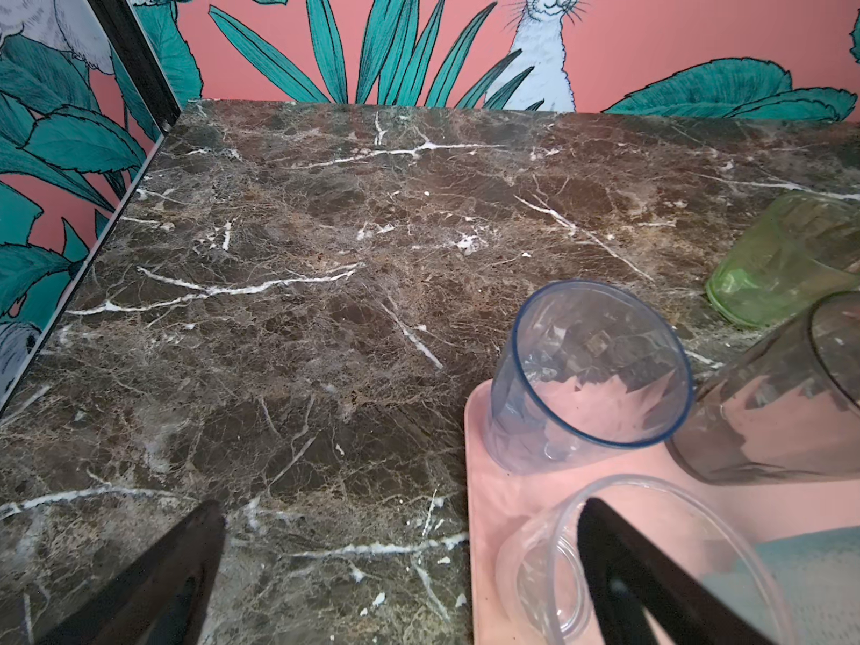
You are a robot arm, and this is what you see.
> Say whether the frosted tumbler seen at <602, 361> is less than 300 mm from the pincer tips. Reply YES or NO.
YES
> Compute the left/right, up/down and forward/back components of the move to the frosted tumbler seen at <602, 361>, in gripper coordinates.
right 123 mm, down 33 mm and forward 116 mm
